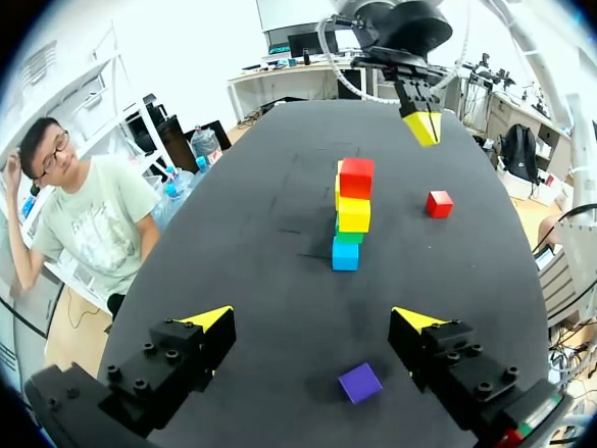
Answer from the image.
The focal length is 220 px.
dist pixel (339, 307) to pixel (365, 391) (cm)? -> approx. 10.2 cm
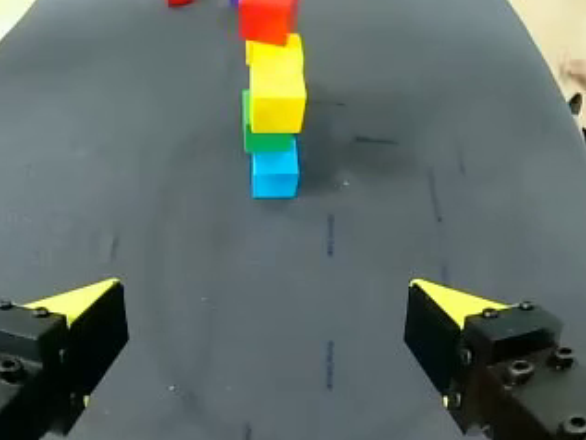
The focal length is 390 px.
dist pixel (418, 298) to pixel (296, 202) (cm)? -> approx. 18.5 cm
